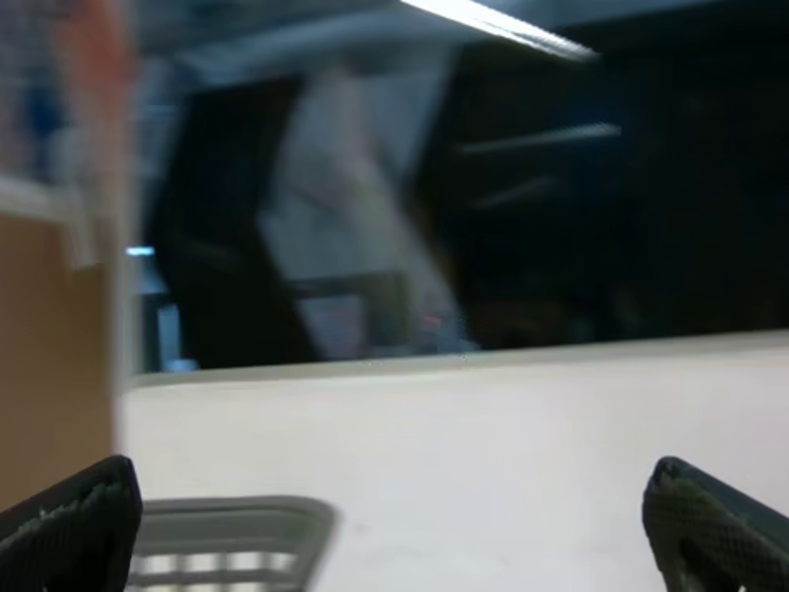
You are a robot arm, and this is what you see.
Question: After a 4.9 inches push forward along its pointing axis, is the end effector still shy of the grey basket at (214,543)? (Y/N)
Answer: Y.

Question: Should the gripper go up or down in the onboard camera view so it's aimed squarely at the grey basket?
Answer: Down.

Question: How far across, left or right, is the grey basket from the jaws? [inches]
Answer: 5.3 inches to the left.

